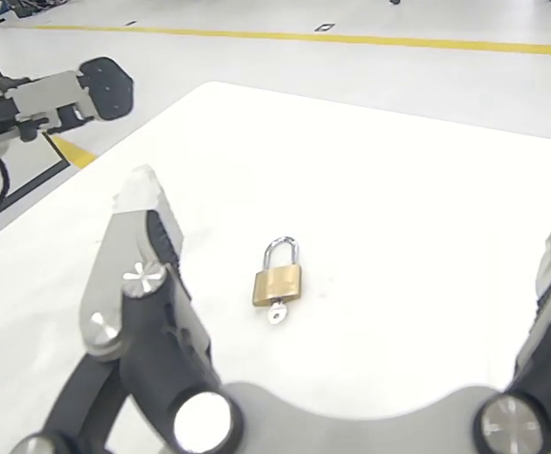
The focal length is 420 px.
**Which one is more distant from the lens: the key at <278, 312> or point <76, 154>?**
point <76, 154>

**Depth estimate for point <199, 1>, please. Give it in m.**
4.64

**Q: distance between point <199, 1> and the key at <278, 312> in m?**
5.09

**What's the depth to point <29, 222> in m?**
0.70

